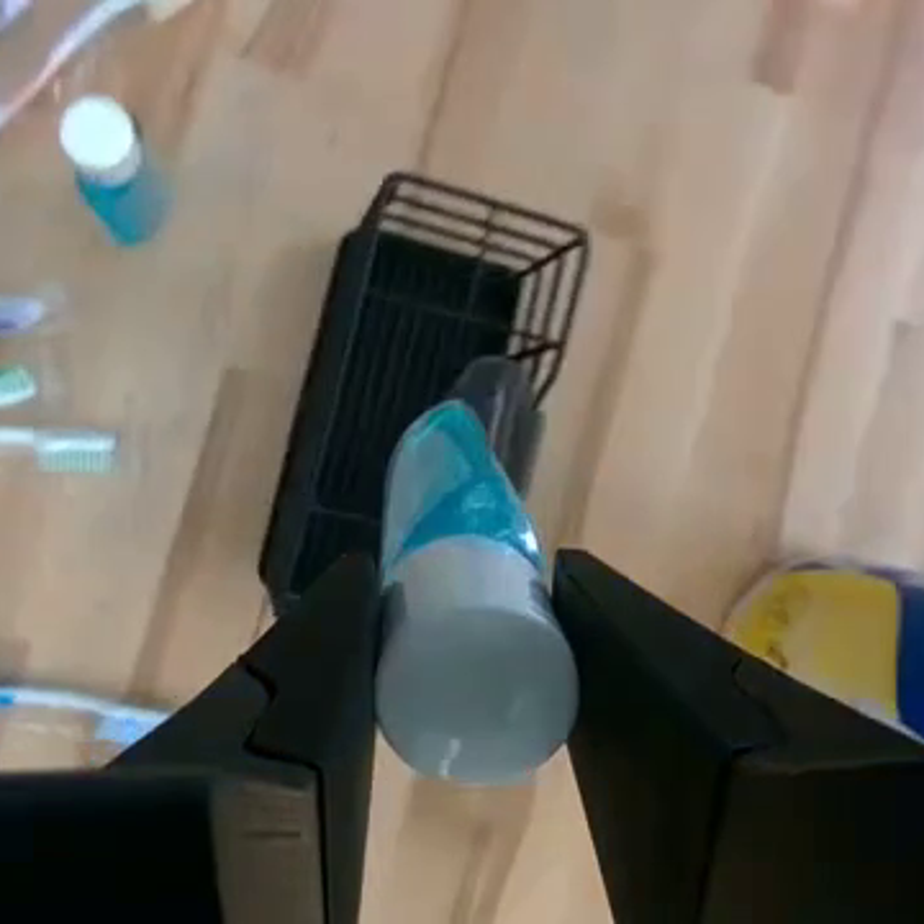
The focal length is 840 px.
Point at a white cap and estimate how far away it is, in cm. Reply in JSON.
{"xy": [98, 127], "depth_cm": 26.5}
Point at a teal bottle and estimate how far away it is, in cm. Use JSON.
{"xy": [121, 178], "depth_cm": 28.1}
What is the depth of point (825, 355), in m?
0.41
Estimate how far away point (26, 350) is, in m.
0.34
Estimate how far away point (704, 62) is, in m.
0.40
